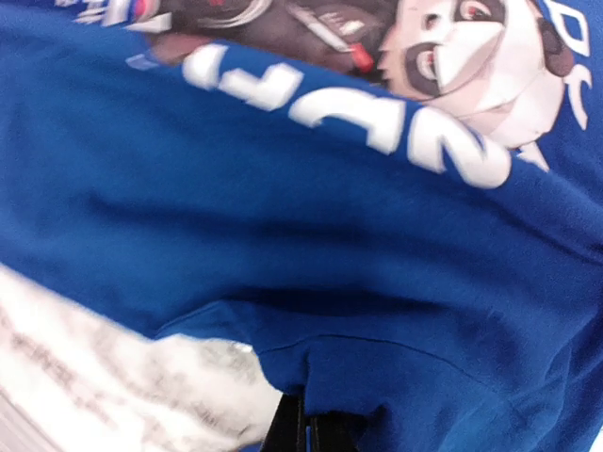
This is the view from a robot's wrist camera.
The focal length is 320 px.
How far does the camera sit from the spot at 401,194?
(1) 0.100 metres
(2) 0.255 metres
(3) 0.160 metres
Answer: 1
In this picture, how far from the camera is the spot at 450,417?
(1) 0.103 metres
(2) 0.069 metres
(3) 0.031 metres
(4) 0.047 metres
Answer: 1
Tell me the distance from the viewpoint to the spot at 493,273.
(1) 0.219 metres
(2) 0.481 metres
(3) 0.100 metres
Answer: 3
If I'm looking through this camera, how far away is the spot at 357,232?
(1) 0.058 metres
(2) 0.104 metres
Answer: 2
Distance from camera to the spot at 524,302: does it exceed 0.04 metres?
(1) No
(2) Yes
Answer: 2
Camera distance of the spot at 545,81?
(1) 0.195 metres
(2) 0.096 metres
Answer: 2
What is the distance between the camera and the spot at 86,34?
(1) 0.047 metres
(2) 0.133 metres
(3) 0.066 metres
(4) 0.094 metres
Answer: 4
